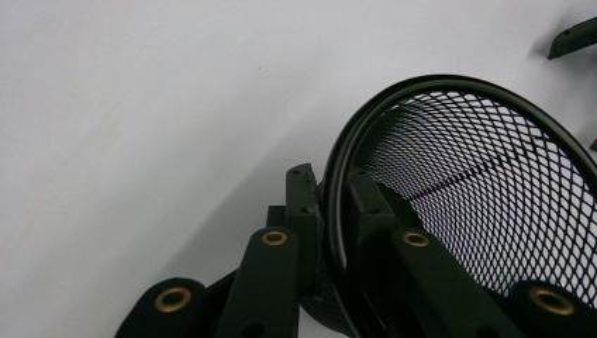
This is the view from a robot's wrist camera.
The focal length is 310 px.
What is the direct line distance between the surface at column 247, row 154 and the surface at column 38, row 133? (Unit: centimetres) roughly 11.9 centimetres
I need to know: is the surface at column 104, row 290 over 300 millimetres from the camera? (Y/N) N
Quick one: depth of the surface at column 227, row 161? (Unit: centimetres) It's about 18.2 centimetres away.
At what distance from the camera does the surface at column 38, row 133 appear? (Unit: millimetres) 174 millimetres, roughly.
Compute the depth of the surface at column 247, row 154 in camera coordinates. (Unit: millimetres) 186 millimetres or so.
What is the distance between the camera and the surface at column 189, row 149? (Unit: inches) 7.2 inches, roughly.
